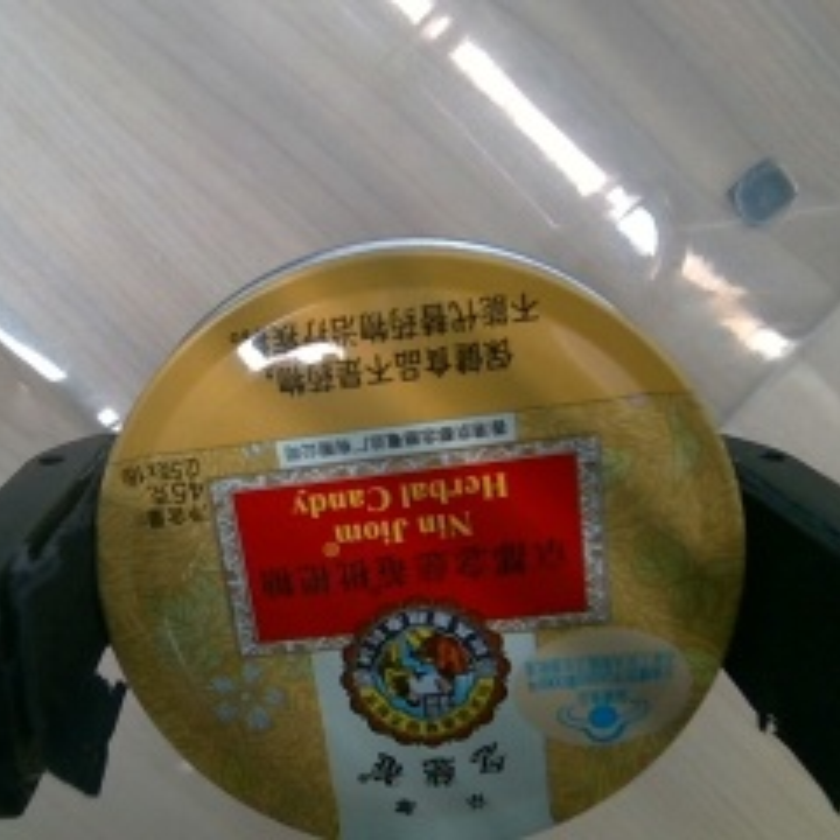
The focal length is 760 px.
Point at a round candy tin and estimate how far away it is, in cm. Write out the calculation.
Location: (421, 519)
Opposite edges: (103, 539), (740, 539)
Size in pixels = 740 - 103 = 637 px
Real size ≈ 5.9 cm
Distance from the camera = focal length * real size / size in pixels = 760 * 5.9 / 637 = 7.0 cm
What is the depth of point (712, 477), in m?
0.068
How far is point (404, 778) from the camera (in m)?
0.073
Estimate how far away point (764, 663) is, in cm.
7.6
